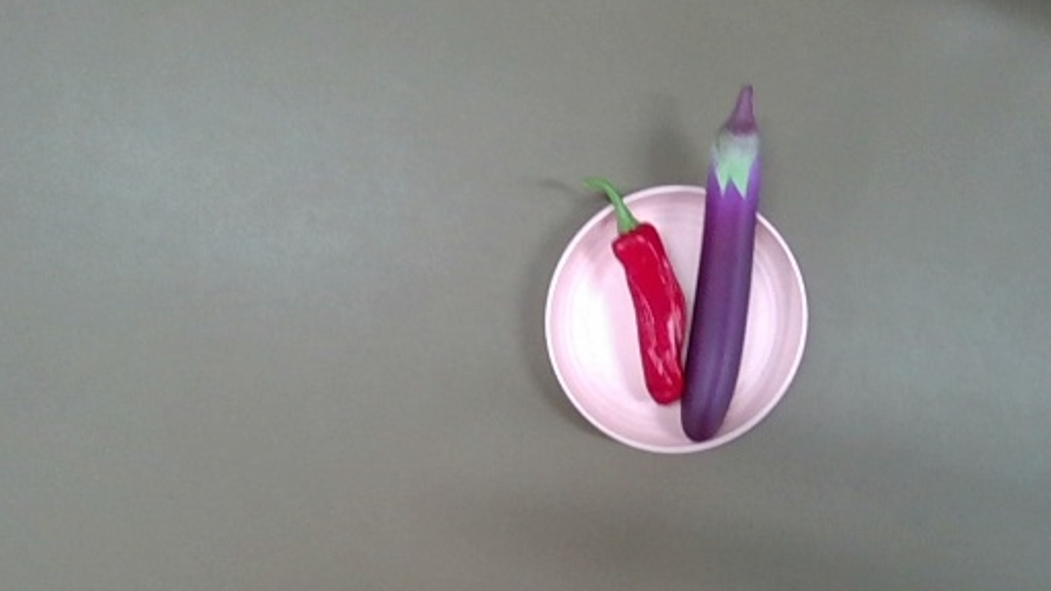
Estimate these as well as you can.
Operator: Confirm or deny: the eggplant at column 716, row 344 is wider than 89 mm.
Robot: no
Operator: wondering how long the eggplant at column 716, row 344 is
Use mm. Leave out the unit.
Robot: 248
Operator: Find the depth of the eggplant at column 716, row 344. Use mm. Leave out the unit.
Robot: 576
